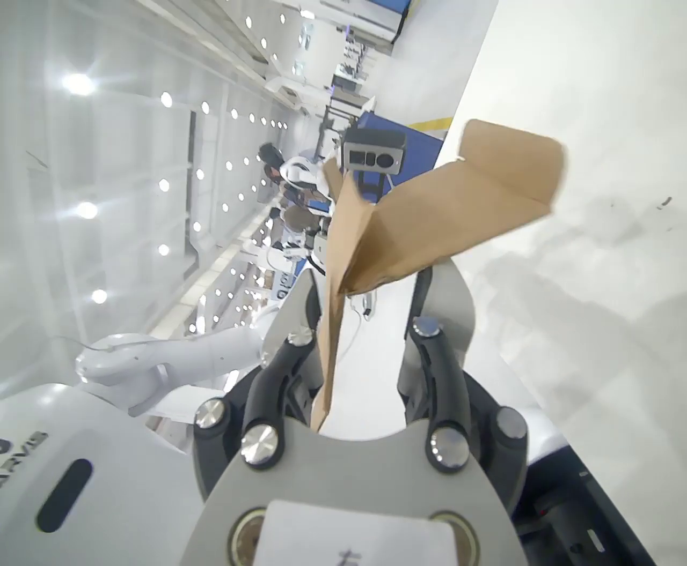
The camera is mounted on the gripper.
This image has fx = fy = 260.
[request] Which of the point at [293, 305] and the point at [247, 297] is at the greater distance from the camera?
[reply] I'd go with the point at [247, 297].
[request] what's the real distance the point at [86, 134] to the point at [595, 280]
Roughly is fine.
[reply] I get 4.6 meters.
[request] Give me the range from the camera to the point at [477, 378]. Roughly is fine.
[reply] Looks like 0.3 meters.
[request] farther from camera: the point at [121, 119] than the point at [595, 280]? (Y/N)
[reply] Y
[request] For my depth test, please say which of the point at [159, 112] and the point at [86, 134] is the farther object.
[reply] The point at [159, 112], by depth.
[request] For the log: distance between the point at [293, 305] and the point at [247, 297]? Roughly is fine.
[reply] My estimate is 6.5 meters.
